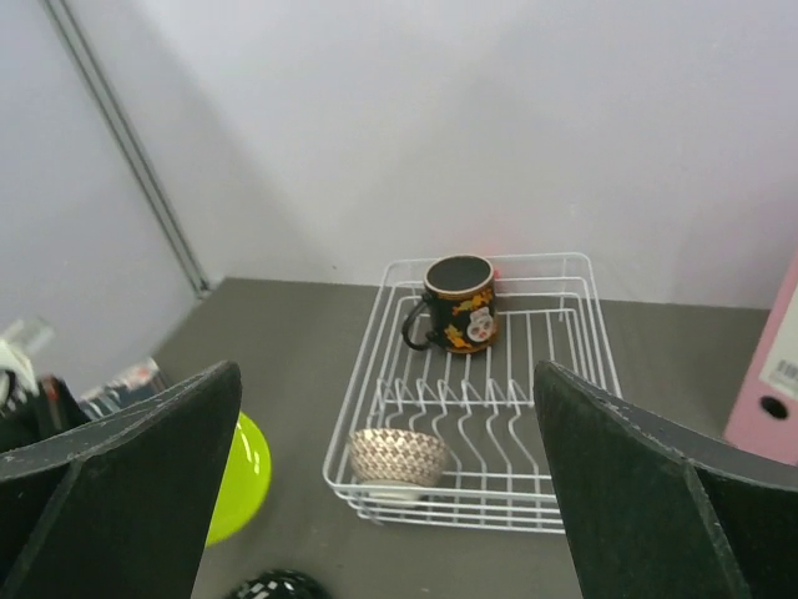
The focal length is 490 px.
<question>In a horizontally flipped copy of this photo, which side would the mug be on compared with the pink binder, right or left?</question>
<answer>Right.</answer>
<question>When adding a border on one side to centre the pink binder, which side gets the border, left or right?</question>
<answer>Right.</answer>
